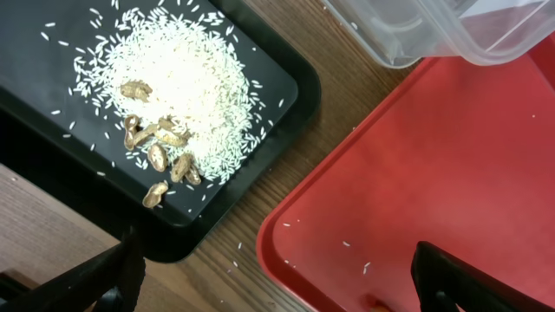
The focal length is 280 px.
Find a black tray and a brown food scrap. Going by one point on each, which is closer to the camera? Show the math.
Black tray: at (45, 159), depth: about 21.6 cm
Brown food scrap: at (153, 198), depth: about 23.8 cm
Compare the depths: 21.6 < 23.8
Answer: black tray
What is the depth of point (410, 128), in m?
0.240
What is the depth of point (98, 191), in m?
0.228
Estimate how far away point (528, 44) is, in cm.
12.5
